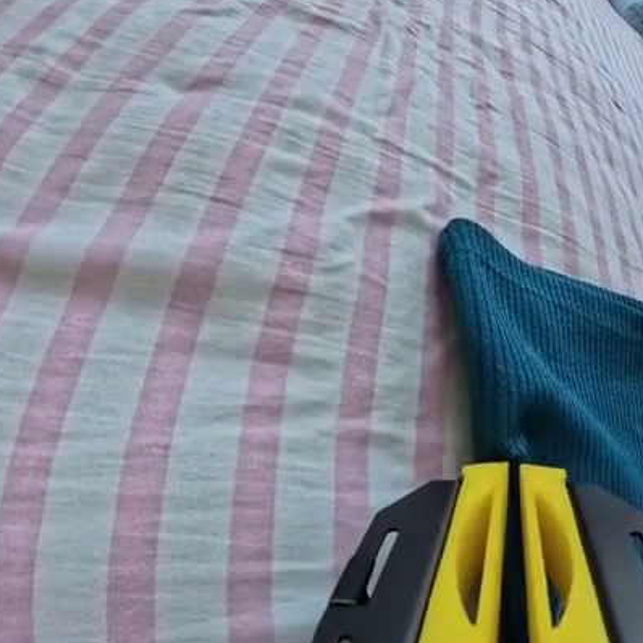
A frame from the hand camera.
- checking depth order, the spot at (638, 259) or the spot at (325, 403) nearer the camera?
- the spot at (325, 403)
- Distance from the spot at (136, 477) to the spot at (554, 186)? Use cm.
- roughly 47.7 cm
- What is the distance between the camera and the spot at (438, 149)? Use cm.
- roughly 40.3 cm
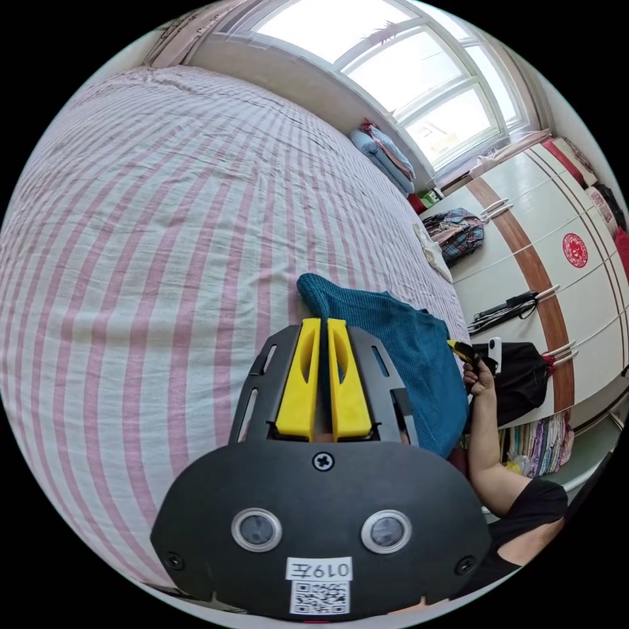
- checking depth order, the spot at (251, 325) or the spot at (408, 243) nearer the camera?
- the spot at (251, 325)
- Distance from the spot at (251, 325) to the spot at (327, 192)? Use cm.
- roughly 52.1 cm
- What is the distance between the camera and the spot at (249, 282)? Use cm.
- roughly 25.3 cm
